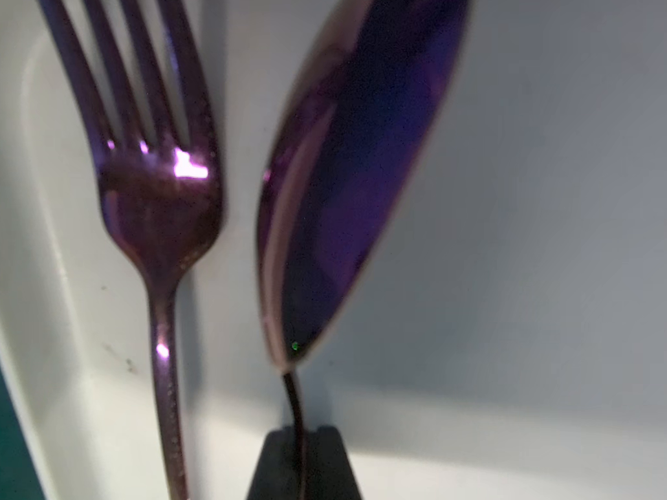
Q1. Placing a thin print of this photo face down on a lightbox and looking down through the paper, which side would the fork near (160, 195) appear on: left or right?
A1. right

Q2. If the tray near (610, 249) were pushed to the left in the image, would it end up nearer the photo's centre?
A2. yes

